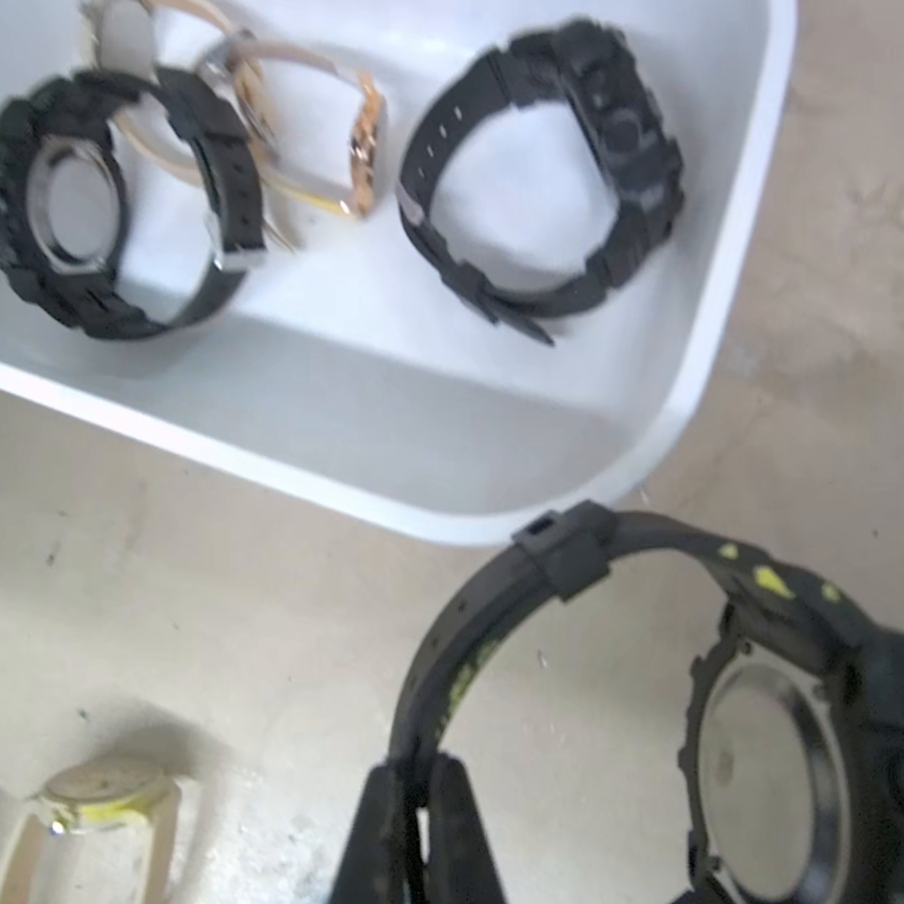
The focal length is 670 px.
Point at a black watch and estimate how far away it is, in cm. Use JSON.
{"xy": [572, 65], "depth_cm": 17.6}
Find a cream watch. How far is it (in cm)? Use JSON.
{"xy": [113, 792], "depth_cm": 18.6}
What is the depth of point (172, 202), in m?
0.244
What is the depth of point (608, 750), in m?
0.186
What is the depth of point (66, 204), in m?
0.213
